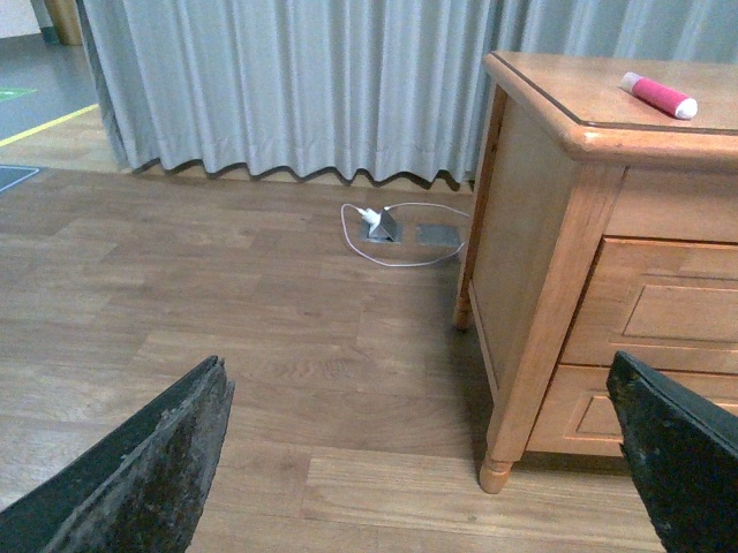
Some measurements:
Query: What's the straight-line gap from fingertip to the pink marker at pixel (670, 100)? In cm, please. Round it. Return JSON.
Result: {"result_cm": 40}
